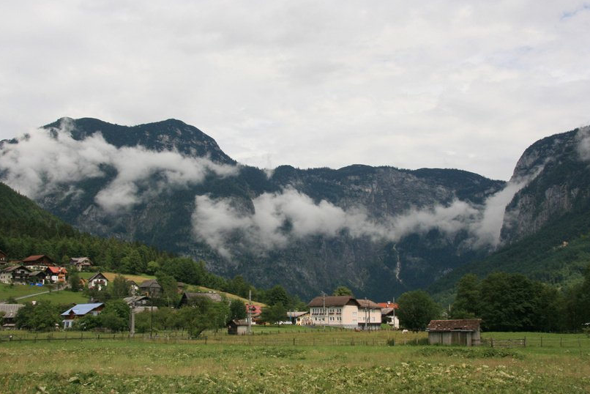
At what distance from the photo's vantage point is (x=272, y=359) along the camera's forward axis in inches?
1522

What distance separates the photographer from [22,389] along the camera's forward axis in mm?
20622

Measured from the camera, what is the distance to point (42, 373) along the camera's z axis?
2514 centimetres

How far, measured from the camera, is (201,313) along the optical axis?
256ft

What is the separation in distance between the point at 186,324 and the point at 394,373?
54486mm

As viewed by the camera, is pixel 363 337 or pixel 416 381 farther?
pixel 363 337

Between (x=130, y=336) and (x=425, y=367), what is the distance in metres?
56.3

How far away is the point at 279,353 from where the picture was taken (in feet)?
148

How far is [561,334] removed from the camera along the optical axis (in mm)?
71788

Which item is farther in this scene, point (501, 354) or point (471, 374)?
point (501, 354)

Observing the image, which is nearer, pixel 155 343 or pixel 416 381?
pixel 416 381

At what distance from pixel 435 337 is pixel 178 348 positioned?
29.5m

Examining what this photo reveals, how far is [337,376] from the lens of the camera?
2581cm

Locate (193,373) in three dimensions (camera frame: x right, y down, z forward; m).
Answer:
(-6.14, 10.67, 28.05)

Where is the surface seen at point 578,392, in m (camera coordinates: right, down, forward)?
(12.09, 8.33, 19.88)

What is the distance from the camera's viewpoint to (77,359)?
1457 inches

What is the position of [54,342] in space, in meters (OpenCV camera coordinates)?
(-31.58, 19.13, 60.84)

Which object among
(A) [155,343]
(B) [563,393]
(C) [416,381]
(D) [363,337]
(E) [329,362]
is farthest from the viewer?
(D) [363,337]

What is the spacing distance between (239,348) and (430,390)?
36115 millimetres

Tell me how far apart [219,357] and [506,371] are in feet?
78.9

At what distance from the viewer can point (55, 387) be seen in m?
20.9

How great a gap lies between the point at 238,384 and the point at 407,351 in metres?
27.1

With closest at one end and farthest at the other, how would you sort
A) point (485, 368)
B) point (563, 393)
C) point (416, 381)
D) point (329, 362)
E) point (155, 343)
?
point (563, 393), point (416, 381), point (485, 368), point (329, 362), point (155, 343)
